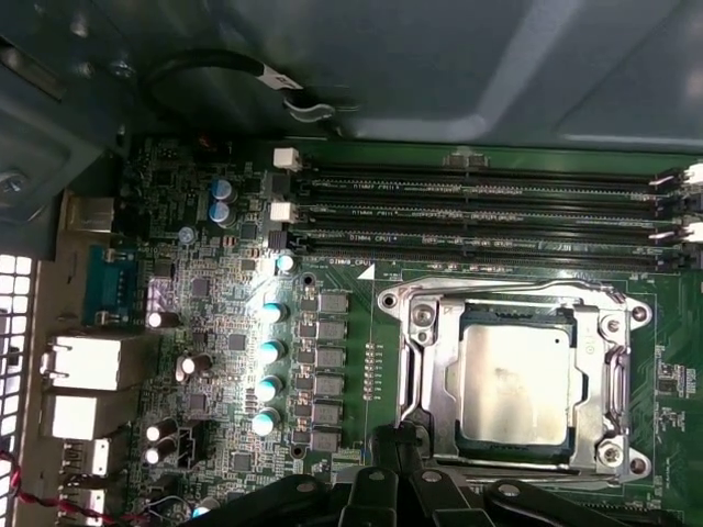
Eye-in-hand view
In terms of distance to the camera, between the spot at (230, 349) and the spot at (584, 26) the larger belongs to the spot at (230, 349).
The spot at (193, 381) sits 17.2 centimetres from the camera.
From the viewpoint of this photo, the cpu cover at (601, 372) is 15.7 centimetres away.
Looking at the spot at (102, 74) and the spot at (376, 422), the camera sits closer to the spot at (102, 74).
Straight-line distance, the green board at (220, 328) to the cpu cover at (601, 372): 14.5 centimetres.
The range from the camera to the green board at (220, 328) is 17.3 centimetres.
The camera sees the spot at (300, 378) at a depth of 16.9 centimetres.
